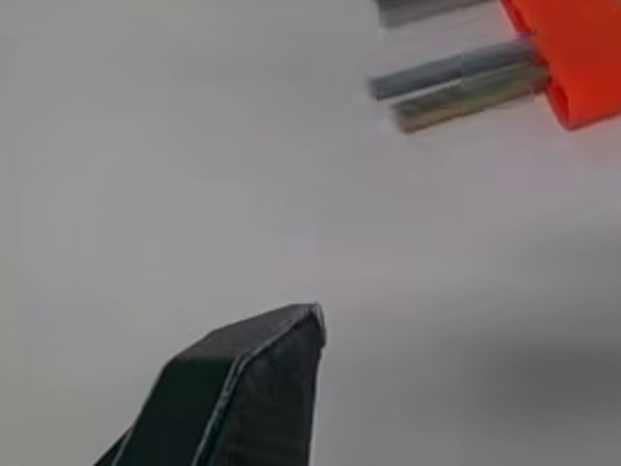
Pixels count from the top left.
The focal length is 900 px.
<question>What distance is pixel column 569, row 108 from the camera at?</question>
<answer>Approx. 18.3 centimetres.</answer>
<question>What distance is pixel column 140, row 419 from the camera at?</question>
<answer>Approx. 7.2 centimetres.</answer>
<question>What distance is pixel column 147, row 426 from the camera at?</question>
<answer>Approx. 7.1 centimetres.</answer>
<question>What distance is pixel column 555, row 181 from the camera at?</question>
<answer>Approx. 17.2 centimetres.</answer>
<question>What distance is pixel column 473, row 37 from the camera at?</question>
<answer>Approx. 19.0 centimetres.</answer>
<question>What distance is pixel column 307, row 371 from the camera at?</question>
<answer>Approx. 9.3 centimetres.</answer>
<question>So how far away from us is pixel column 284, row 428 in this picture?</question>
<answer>Approx. 8.4 centimetres.</answer>
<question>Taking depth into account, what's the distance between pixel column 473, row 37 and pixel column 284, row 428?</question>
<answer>Approx. 12.8 centimetres.</answer>
